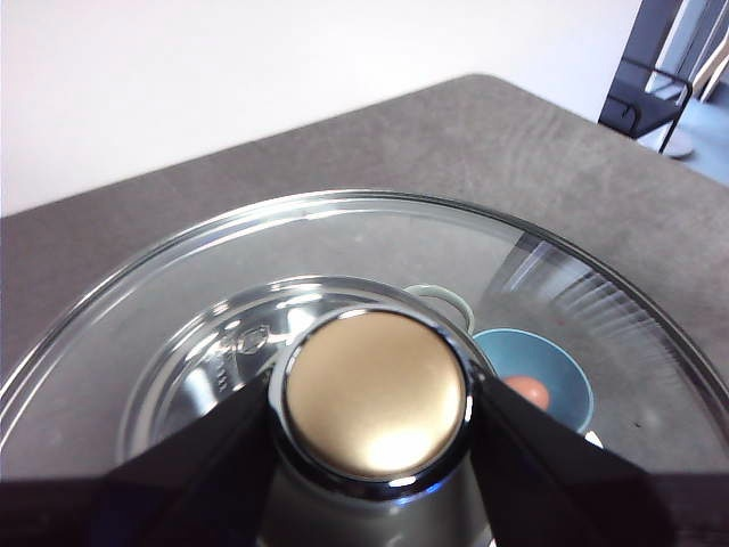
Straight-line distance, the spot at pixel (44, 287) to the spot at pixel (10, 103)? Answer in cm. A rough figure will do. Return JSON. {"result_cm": 21}
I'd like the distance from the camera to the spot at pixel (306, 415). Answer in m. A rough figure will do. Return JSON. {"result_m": 0.10}
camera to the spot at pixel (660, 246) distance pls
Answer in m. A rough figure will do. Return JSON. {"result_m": 0.68}
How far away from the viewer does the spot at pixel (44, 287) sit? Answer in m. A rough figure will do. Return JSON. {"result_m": 0.56}
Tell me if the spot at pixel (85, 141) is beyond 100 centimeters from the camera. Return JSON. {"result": false}
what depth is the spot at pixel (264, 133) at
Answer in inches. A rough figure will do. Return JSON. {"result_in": 32}
